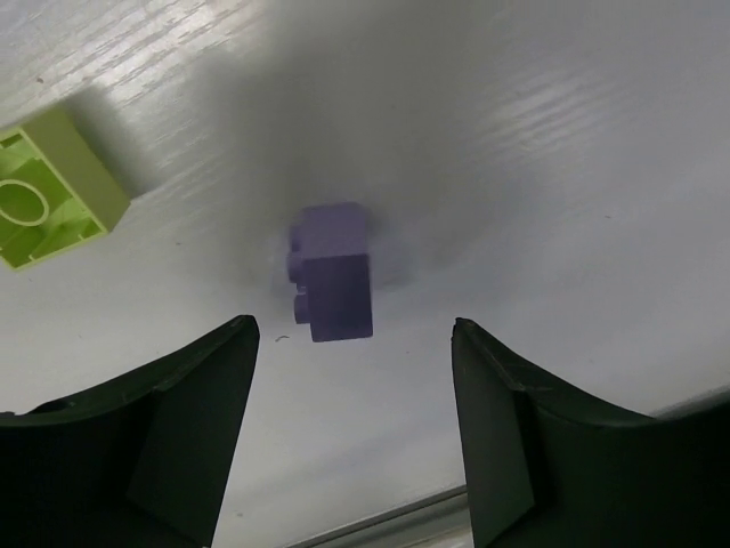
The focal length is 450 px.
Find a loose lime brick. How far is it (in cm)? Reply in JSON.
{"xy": [51, 200], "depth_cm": 11.5}
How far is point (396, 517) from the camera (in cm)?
26.7
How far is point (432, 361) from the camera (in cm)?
19.4
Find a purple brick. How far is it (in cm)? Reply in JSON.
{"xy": [331, 274], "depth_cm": 12.8}
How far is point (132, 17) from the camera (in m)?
0.111
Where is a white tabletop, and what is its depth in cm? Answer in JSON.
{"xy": [570, 137], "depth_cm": 14.2}
